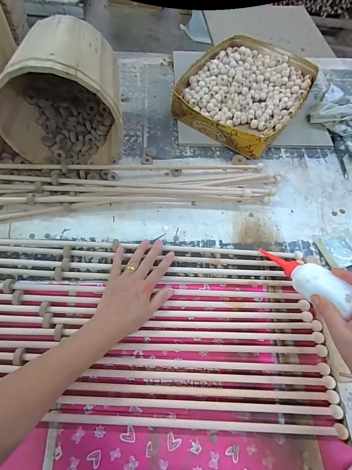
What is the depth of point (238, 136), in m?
0.652
